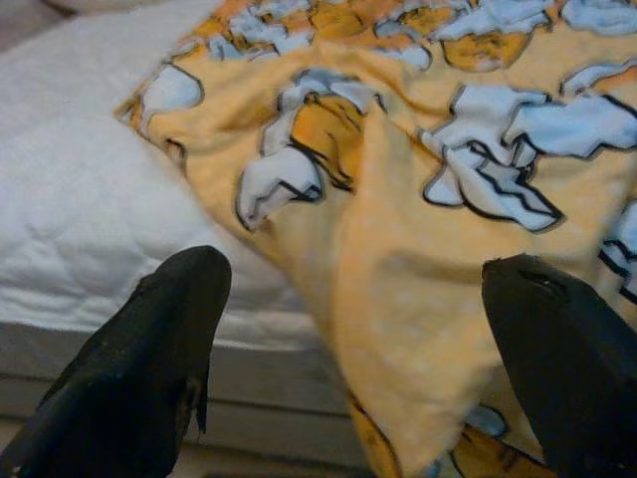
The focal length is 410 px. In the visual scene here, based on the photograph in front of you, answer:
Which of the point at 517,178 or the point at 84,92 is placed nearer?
the point at 517,178

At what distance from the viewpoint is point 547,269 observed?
0.081 meters

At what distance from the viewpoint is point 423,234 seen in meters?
0.350

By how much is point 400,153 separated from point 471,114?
0.098 metres

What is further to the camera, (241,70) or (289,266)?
(241,70)

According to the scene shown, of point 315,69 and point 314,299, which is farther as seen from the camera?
point 315,69

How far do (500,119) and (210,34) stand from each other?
0.737 metres

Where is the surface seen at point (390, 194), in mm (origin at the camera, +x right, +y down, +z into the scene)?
(66, -41, 381)

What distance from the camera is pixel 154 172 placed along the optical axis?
53.7 centimetres

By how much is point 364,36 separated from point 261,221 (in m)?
0.495

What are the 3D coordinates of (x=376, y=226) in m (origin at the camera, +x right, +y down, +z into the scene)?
(0.050, -0.011, 0.361)

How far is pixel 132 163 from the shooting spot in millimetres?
566

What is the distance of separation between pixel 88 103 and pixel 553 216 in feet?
2.666

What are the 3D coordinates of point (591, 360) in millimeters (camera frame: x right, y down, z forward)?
(43, 19, 63)

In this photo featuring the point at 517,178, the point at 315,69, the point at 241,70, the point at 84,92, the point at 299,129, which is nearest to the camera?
the point at 517,178

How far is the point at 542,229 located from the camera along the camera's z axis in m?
0.334

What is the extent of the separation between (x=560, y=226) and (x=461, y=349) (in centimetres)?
13.1

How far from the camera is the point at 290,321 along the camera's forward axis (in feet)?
1.458

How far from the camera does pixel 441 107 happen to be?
46.0 centimetres

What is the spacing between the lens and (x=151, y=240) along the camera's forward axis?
47.6cm

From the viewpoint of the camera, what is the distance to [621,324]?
0.215 ft

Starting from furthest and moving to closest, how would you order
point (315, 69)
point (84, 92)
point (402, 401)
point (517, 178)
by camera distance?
1. point (84, 92)
2. point (315, 69)
3. point (517, 178)
4. point (402, 401)

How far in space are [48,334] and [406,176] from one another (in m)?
0.528
